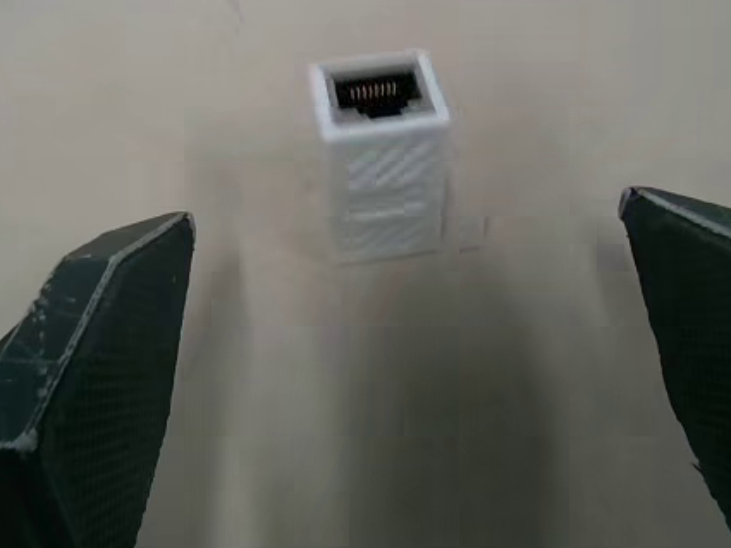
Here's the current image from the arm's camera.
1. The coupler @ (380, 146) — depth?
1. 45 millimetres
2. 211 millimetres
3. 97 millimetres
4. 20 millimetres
3.
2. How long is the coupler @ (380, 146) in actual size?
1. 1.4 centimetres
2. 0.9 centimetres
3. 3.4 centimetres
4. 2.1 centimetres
3.
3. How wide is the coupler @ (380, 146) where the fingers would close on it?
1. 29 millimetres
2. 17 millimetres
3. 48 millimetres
2.
